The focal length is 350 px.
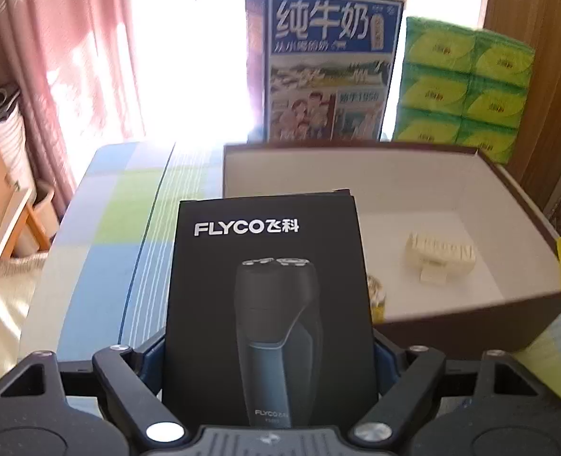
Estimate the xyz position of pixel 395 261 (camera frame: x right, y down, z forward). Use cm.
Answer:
(14.2, 3.9, 42.2)

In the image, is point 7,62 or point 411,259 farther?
point 7,62

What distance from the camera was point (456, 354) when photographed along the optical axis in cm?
29.0

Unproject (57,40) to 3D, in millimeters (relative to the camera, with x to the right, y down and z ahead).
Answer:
(-867, -759, 1067)

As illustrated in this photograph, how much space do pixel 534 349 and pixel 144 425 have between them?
1.449ft

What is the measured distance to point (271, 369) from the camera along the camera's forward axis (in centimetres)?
10.2

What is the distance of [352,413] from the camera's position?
10.1 cm

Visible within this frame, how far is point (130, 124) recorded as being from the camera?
138.0cm

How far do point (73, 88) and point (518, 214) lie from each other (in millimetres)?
1527

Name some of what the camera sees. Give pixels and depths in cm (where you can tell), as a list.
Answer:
- brown storage box [510, 322]: 26.5 cm
- black FLYCO shaver box [270, 312]

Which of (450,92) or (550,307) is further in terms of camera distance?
(450,92)

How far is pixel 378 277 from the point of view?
402 mm

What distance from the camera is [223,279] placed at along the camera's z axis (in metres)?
0.123

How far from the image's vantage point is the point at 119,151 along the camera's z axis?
596 mm

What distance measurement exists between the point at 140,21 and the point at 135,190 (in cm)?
105.6

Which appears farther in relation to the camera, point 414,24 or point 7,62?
point 7,62

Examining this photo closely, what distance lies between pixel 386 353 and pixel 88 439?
0.295 ft

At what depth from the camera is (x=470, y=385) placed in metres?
0.080
